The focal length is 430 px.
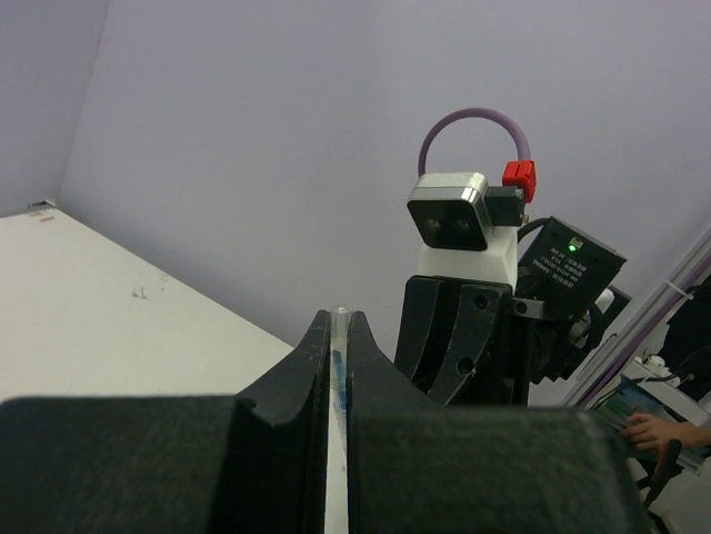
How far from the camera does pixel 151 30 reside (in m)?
0.729

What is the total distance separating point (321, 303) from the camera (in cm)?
81.6

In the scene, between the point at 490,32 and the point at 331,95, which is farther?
the point at 331,95

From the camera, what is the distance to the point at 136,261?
0.780 metres

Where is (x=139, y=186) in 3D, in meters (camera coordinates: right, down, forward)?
(-0.421, -0.158, 0.812)

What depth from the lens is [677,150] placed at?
636 millimetres

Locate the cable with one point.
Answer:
(471, 112)

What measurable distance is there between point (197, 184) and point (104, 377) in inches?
15.25

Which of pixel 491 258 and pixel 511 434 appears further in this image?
pixel 491 258

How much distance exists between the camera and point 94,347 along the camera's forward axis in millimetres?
569

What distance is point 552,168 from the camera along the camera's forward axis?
67.4 cm

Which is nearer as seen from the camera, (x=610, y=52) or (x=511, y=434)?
(x=511, y=434)

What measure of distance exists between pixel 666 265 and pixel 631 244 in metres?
0.066

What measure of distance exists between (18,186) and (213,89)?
0.382 meters

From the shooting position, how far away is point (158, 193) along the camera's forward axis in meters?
0.809

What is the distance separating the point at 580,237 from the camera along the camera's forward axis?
0.273 m

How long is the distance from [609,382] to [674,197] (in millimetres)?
316

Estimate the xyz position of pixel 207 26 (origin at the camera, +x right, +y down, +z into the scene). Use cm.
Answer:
(-25.8, -40.4, 71.1)
